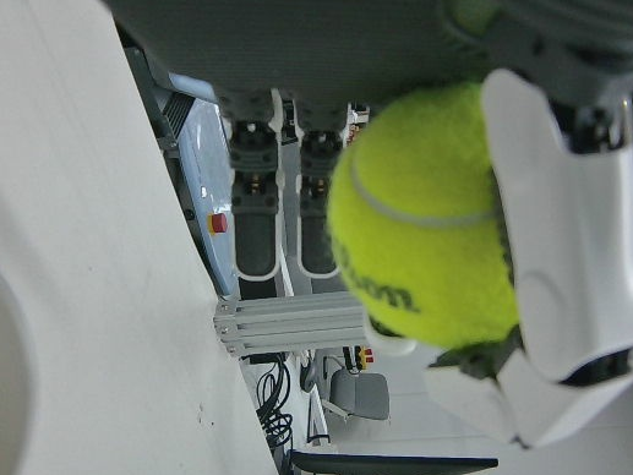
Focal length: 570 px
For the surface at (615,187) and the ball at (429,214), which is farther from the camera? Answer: the ball at (429,214)
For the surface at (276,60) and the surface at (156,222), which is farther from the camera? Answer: the surface at (156,222)
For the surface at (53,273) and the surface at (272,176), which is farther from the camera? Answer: the surface at (53,273)
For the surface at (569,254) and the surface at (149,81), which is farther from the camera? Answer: the surface at (149,81)
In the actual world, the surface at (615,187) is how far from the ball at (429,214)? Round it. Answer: approximately 3 cm
